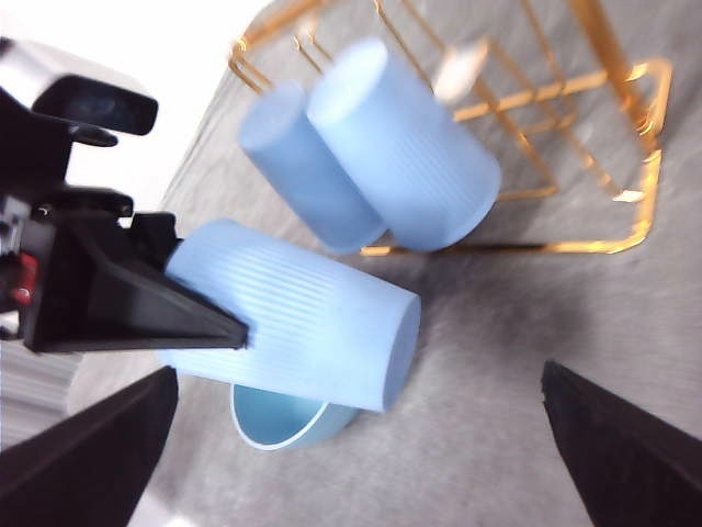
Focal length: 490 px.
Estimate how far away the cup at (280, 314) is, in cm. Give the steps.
True size: about 9.3 cm
Endpoints: (204, 296), (414, 346)
Size in pixels = sqrt((414 - 204)^2 + (346 - 296)^2) = 216 px
Depth = focal length * true size / size in pixels = 490 * 9.3 / 216 = 21.1 cm
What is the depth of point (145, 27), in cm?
87.6
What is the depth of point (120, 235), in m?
0.20
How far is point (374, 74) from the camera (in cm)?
25.2
